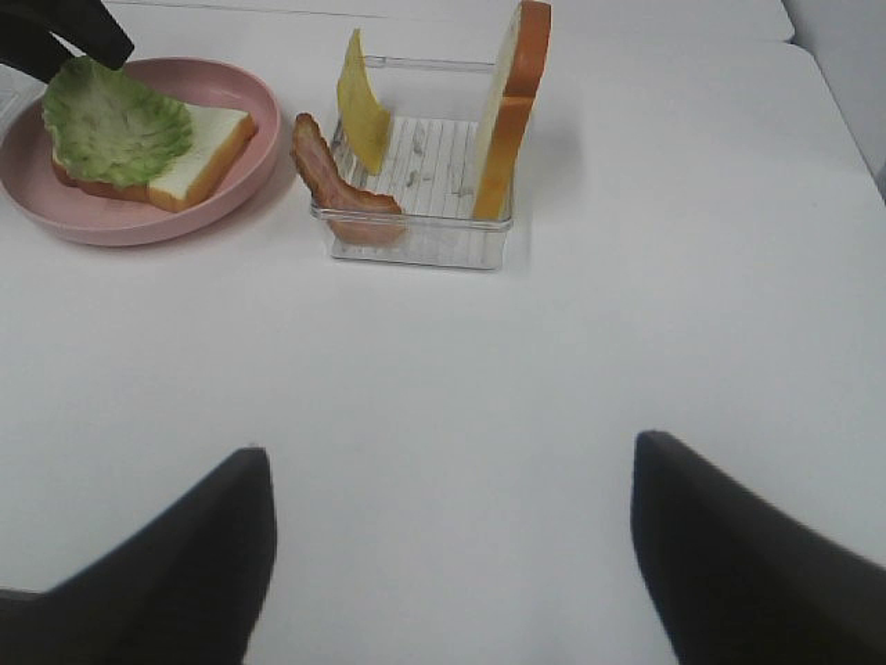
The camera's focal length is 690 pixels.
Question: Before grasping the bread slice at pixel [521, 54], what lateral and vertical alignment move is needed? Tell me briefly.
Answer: The move is 5.3 cm to the right and 6.5 cm up.

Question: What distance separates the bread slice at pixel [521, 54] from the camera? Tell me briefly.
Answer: Estimated at 41.1 cm.

